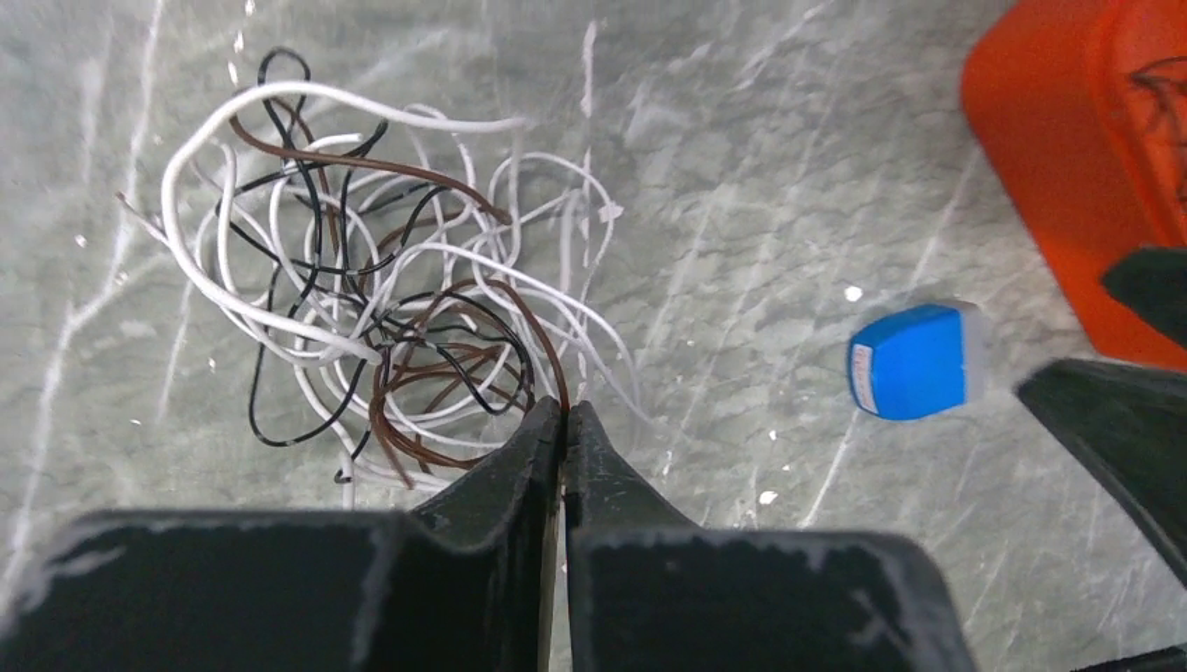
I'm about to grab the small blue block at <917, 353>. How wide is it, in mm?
approx. 57 mm
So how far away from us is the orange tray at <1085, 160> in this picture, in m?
approx. 0.221 m
